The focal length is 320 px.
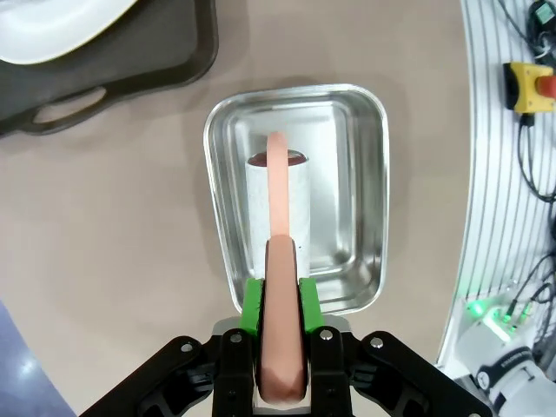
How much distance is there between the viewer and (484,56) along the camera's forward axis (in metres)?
0.370

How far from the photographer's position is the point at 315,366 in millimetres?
86

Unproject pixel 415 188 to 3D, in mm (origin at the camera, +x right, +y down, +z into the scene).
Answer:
(133, -24, 283)

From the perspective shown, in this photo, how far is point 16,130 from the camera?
0.689ft

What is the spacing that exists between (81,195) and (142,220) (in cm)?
6.9

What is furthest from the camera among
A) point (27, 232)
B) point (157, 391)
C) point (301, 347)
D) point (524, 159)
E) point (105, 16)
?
point (524, 159)

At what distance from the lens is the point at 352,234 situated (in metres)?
0.289

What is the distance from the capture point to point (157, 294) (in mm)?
309

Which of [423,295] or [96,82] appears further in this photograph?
[423,295]

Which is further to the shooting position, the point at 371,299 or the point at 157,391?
the point at 371,299

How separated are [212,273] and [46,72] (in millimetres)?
259

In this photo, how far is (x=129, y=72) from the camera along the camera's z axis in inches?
8.95

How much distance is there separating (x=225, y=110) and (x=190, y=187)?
0.092 meters

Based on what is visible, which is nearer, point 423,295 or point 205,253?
point 205,253

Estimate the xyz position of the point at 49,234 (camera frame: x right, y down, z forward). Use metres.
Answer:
(-0.244, 0.022, 0.278)

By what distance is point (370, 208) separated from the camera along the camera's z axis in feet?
0.830

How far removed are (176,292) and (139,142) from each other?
6.07 inches

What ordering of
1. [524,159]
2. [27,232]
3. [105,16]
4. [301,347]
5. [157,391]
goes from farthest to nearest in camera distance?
[524,159] > [27,232] > [105,16] > [301,347] > [157,391]

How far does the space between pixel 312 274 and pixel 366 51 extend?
21.0 cm

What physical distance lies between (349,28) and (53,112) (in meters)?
0.281

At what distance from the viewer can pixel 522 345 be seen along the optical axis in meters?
0.435

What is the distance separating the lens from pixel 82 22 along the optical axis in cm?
19.2

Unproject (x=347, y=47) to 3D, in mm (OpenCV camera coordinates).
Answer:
(59, -140, 236)
